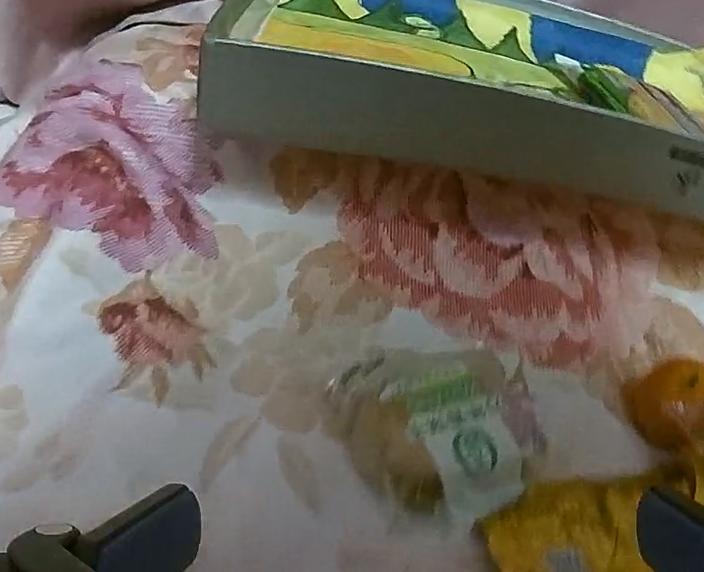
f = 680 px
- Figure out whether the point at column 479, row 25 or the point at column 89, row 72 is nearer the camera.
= point at column 89, row 72
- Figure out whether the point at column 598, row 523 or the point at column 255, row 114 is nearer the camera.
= point at column 598, row 523
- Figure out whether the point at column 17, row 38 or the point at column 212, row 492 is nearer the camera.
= point at column 212, row 492
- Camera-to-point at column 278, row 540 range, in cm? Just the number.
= 17.9
